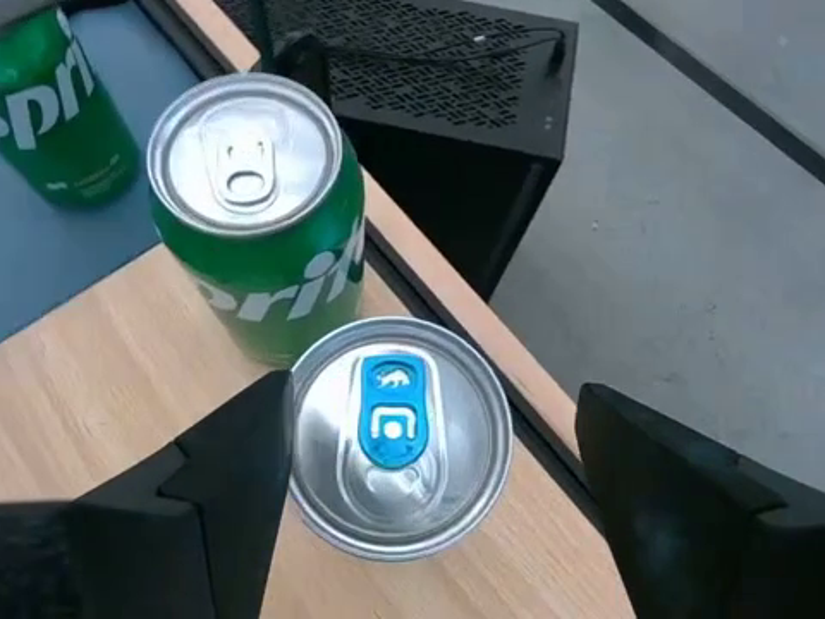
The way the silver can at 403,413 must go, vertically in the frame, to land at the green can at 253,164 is up.
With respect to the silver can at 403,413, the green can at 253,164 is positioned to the left in the frame.
